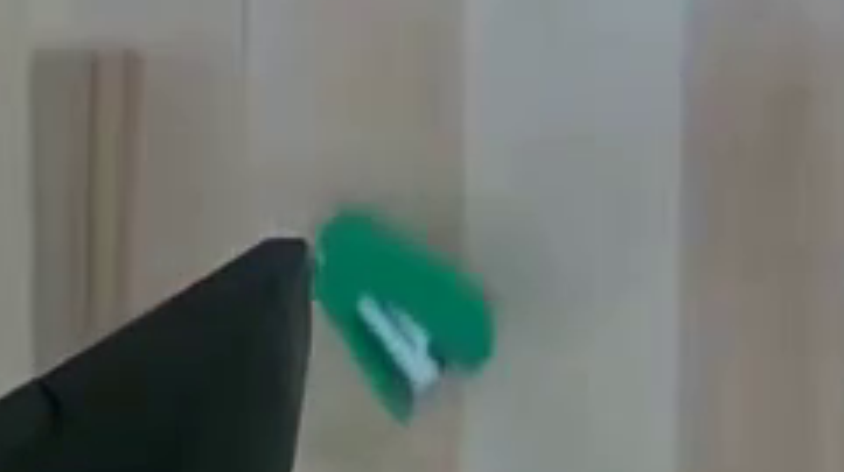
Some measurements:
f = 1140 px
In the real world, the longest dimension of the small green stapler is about 4 cm.
